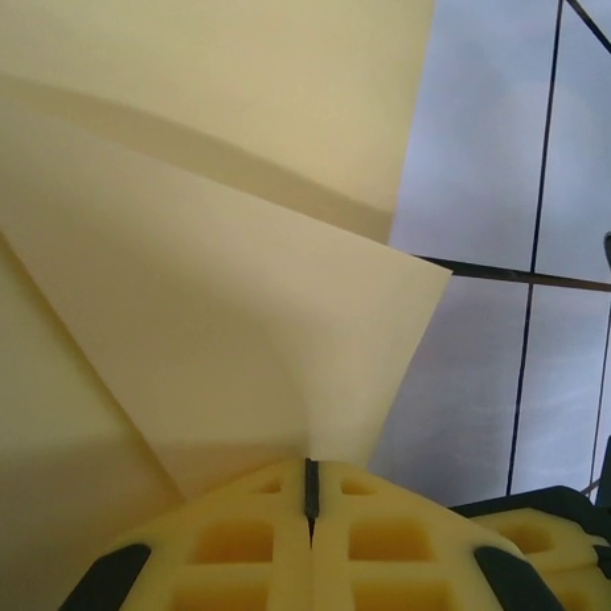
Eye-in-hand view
To grasp the sheet near column 216, row 320, the jaws have to slide left.
In the wrist camera image, pointing straight at the sheet near column 216, row 320 requires the gripper to move up.
